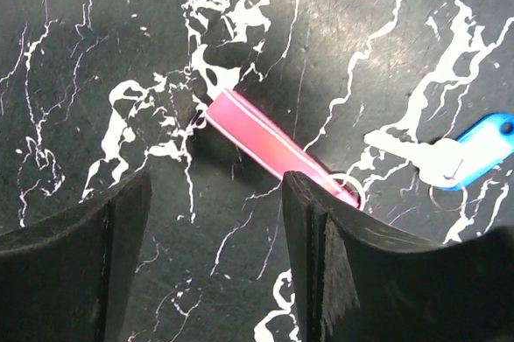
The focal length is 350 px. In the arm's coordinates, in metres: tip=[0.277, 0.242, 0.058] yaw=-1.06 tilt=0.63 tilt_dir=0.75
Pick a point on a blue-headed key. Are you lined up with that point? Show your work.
Blue-headed key: at (482, 154)
Going straight down, the gripper lands at: (231, 147)
Gap right in the picture ≈ 0.128 m
Gap up in the picture ≈ 0.004 m
Picture right, in the arm's axes = (cos(yaw), sin(yaw)) = (cos(-1.06), sin(-1.06)) = (0.489, -0.872)
Picture up, in the arm's axes = (-sin(yaw), cos(yaw)) = (0.872, 0.489)
Move = gap right × picture right + gap up × picture up = 0.128 × (0.489, -0.872) + 0.004 × (0.872, 0.489) = (0.066, -0.110) m
Target = tip + move = (0.277, 0.242) + (0.066, -0.110) = (0.343, 0.132) m
Length of the move = √(0.066² + (-0.110)²) = 0.128 m
Lined up (within 0.02 m)? 0.128 ≥ 0.02, so no
